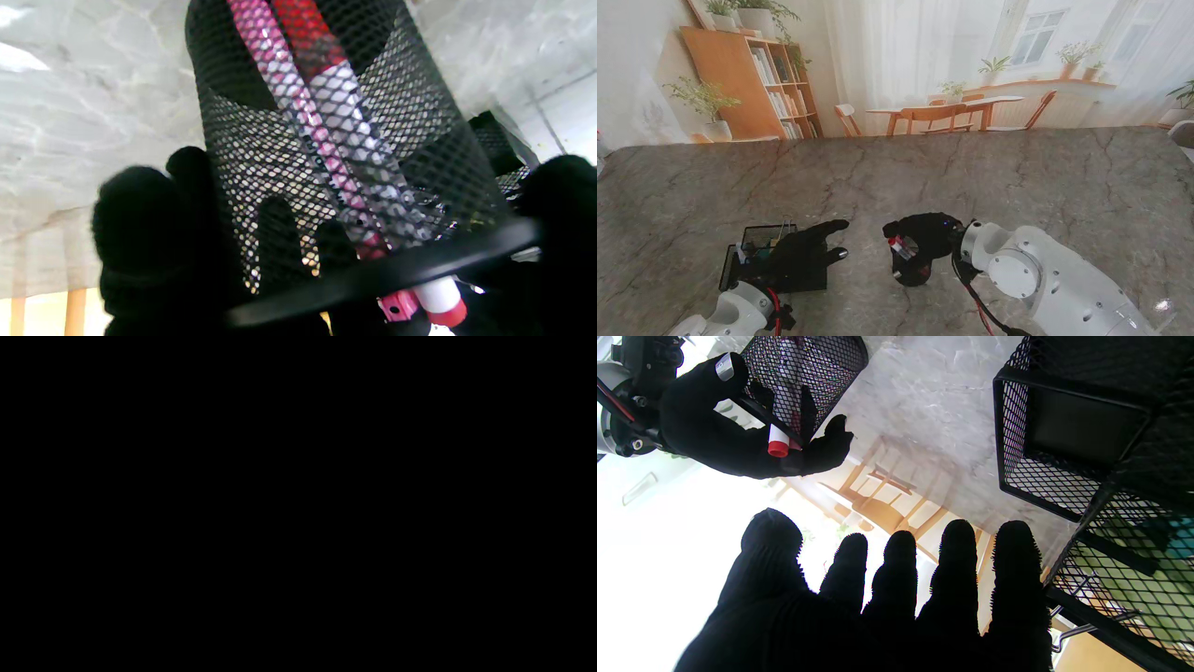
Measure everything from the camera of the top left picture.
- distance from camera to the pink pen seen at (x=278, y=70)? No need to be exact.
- 7 cm
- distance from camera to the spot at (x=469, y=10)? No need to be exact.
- 14 cm
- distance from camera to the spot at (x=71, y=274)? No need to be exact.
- 33 cm
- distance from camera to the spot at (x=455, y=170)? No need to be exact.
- 6 cm
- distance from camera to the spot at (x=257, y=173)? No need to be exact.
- 7 cm
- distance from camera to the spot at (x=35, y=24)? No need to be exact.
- 10 cm
